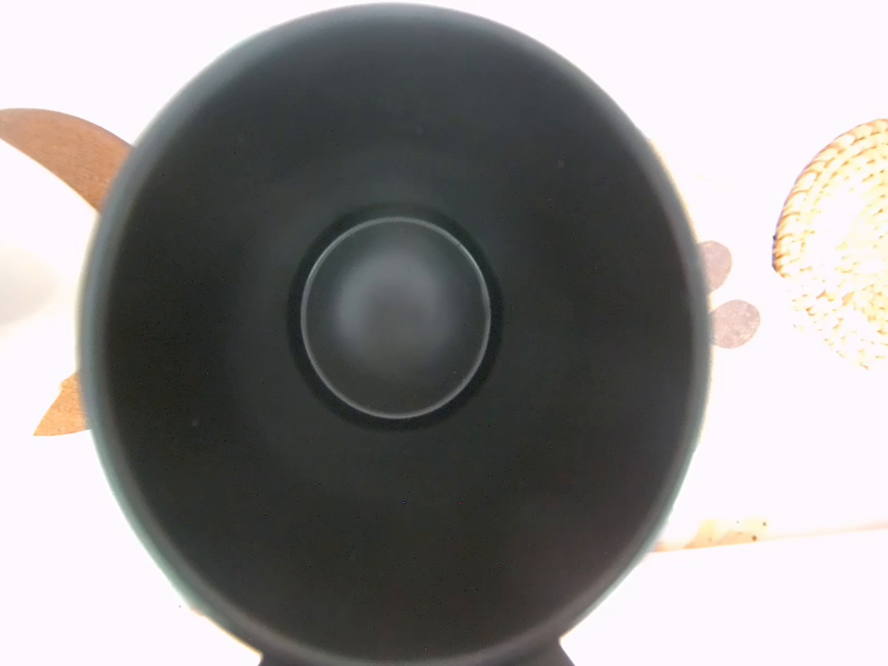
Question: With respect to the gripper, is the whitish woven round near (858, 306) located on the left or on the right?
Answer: right

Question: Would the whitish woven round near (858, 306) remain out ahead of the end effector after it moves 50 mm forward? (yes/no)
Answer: Yes

